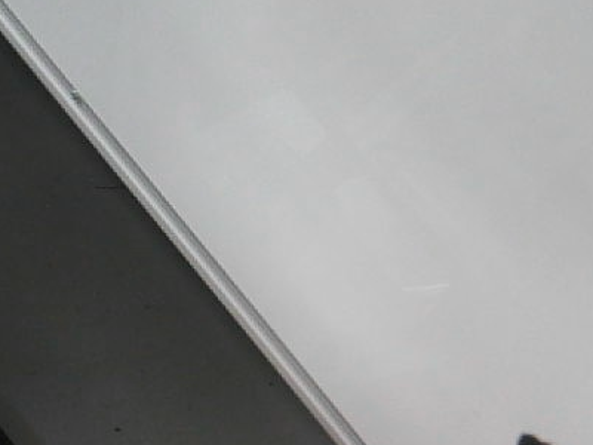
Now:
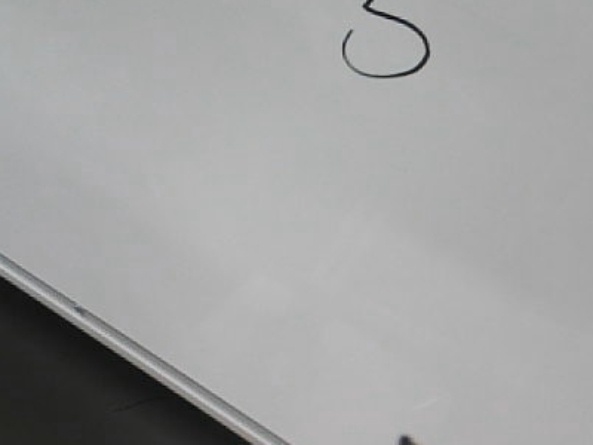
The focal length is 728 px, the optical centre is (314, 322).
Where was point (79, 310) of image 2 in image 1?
[75, 98]
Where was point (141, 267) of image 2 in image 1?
[161, 76]
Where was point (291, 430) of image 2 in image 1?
[277, 321]
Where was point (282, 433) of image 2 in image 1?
[266, 320]
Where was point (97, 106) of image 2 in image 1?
out of view
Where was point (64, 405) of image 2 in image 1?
[47, 166]
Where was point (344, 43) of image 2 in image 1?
out of view
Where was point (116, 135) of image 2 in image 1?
out of view
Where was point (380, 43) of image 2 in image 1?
out of view
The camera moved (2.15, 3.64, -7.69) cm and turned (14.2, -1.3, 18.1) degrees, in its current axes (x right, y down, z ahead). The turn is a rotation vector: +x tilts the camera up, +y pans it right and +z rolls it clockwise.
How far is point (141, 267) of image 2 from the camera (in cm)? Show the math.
In image 1: (161, 76)
Lens distortion: small
Corrected for the turn = (161, 76) rotated by (-14.2, 1.3, -18.1) degrees = (146, 316)
Shift in y = 316 − 267 = 49 px
Pixels from centre = 316 − 322 = -6 px
Depth = (focal length × move down − pixels from centre × move ahead) ÷ shift = (728 × 3.64 − (-6) × (-7.69)) ÷ 49 = (2649.92 − 46.14) ÷ 49 = 2603.78 ÷ 49 = 53.1 cm
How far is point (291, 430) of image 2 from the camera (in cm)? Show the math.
In image 1: (277, 321)
Lens distortion: small
Corrected for the turn = (277, 321) rotated by (-14.2, 1.3, -18.1) degrees = (323, 511)
Shift in y = 511 − 430 = 81 px
Pixels from centre = 511 − 322 = 189 px
Depth = (focal length × move down − pixels from centre × move ahead) ÷ shift = (728 × 3.64 − 189 × (-7.69)) ÷ 81 = (2649.92 − (-1453.41)) ÷ 81 = 4103.33 ÷ 81 = 50.7 cm
